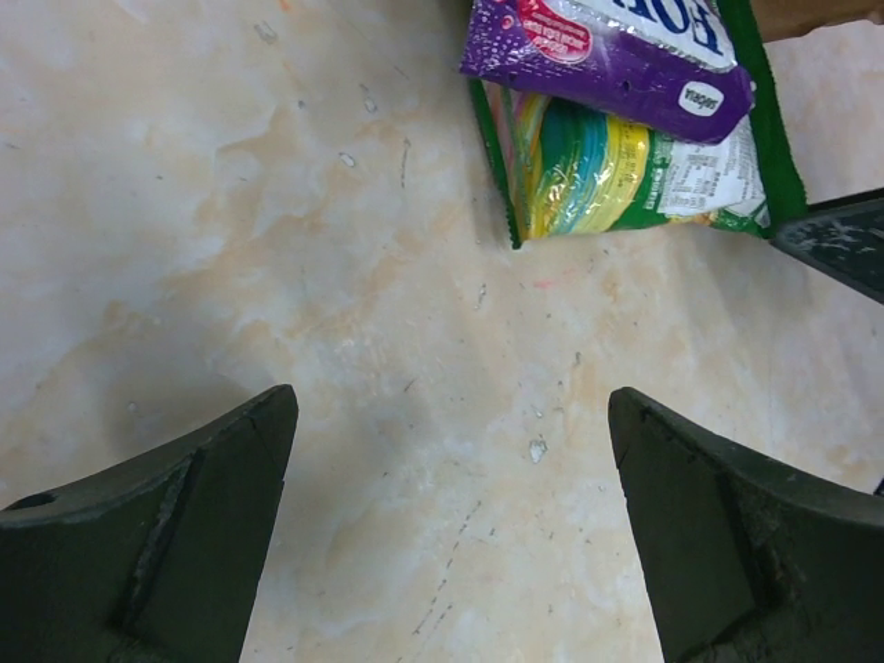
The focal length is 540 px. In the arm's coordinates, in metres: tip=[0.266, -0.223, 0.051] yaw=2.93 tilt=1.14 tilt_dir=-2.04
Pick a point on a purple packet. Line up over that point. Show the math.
Purple packet: at (652, 62)
Spot straight below the gripper: (397, 409)
Error right in the picture ≈ 0.059 m
Error up in the picture ≈ 0.111 m
Picture right, in the arm's axes = (cos(yaw), sin(yaw)) = (cos(2.93), sin(2.93)) = (-0.978, 0.210)
Picture up, in the arm's axes = (-sin(yaw), cos(yaw)) = (-0.210, -0.978)
Move = error right × picture right + error up × picture up = 0.059 × (-0.978, 0.210) + 0.111 × (-0.210, -0.978) = (-0.081, -0.096) m
Goal = tip + move = (0.266, -0.223) + (-0.081, -0.096) = (0.185, -0.319) m
Distance to move = √((-0.081)² + (-0.096)²) = 0.126 m
Lined up before moving (within 0.02 m)? 0.126 ≥ 0.02, so no
